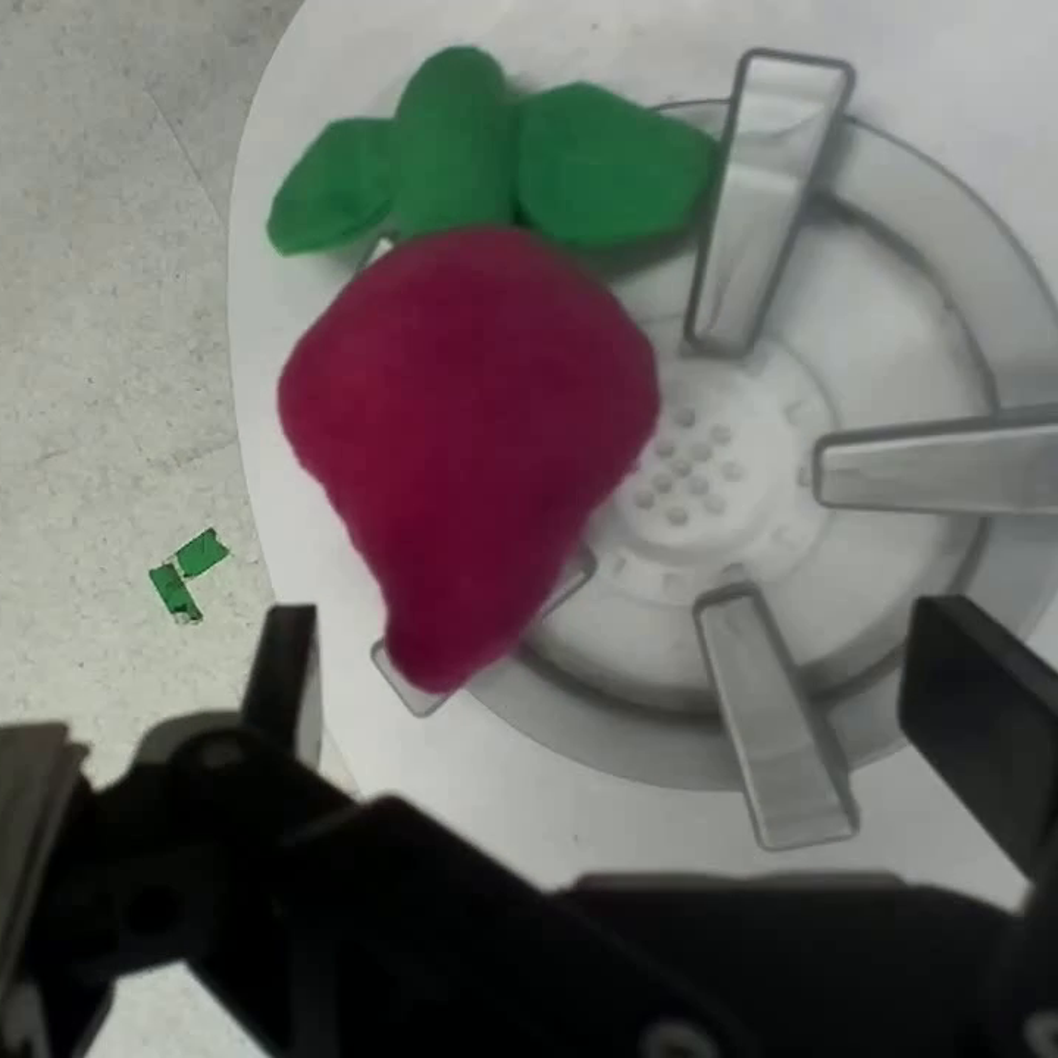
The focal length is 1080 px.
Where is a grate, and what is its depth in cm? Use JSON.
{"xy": [985, 463], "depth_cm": 17.5}
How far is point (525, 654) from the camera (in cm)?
21.9
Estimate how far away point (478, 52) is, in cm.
20.3
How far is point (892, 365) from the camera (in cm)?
18.6
